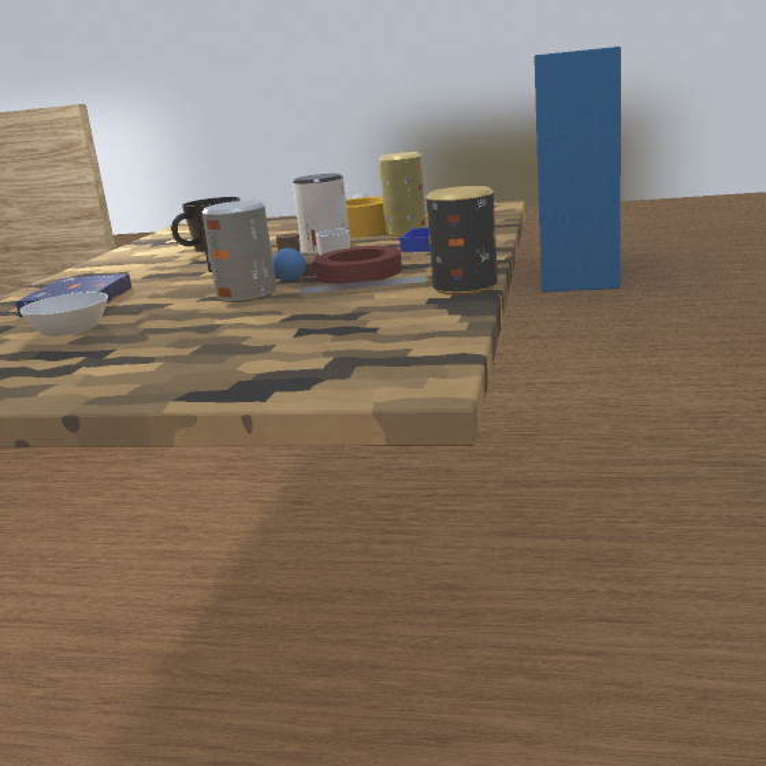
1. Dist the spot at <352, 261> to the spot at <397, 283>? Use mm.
87
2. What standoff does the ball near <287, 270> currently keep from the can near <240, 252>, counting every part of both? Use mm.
14
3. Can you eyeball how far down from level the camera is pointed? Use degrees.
20
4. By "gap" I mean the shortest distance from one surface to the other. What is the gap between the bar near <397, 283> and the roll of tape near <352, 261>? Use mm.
20
